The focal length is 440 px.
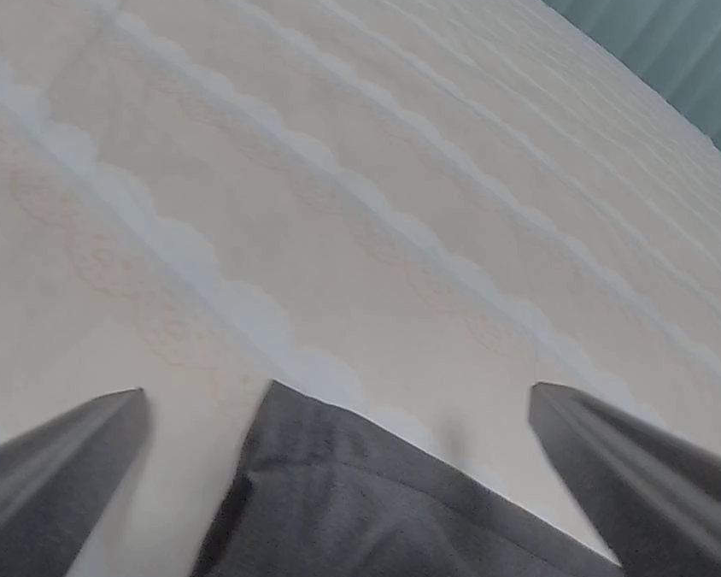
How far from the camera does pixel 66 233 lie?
0.11 meters

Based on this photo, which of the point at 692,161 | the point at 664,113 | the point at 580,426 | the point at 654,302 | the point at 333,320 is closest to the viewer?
the point at 580,426

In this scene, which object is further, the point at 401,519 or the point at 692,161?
the point at 692,161

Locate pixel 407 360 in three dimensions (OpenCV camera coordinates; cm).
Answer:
(1.5, 2.3, 14.6)

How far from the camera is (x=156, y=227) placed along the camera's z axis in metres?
0.13

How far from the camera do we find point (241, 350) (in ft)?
0.40

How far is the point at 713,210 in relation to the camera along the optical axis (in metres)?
0.45

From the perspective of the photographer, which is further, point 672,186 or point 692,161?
point 692,161

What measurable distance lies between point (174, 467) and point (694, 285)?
13.80 inches

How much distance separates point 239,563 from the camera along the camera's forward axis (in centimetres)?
8.9

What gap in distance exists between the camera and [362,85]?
226mm

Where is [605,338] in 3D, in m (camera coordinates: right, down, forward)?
(0.116, 0.028, 0.202)

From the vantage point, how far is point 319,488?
0.10m

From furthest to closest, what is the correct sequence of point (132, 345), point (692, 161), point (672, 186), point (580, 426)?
point (692, 161), point (672, 186), point (132, 345), point (580, 426)

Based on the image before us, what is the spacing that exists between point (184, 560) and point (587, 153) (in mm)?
367

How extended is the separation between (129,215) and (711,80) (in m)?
1.46

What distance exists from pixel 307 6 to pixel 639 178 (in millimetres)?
330

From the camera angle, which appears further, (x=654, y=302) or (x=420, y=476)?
(x=654, y=302)

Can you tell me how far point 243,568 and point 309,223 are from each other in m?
0.11

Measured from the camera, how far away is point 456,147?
0.764 feet

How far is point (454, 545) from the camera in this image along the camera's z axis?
10.9 cm

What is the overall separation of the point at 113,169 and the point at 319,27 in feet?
0.59

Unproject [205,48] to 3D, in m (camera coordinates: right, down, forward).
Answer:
(-0.074, -0.111, 0.181)
